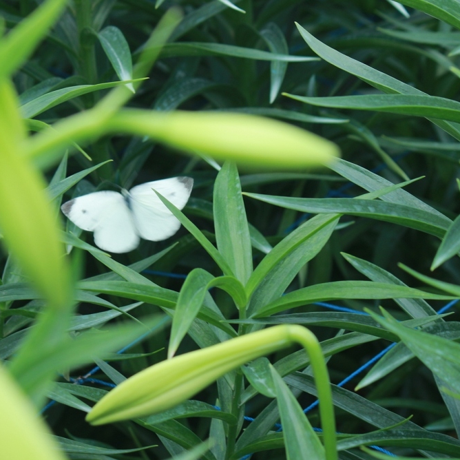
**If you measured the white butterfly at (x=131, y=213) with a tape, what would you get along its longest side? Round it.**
~5 cm

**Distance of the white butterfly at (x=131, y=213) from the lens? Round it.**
~48 cm

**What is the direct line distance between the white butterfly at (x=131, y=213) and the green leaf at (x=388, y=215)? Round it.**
~12 cm

